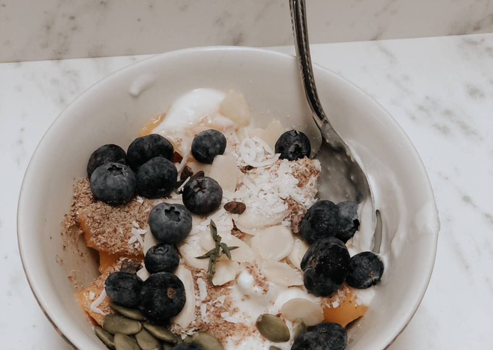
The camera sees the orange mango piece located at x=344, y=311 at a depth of 29.4 cm.
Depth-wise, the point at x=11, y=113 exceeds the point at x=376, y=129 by 7.3 cm.
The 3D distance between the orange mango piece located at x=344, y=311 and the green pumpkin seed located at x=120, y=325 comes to 7.6 cm.
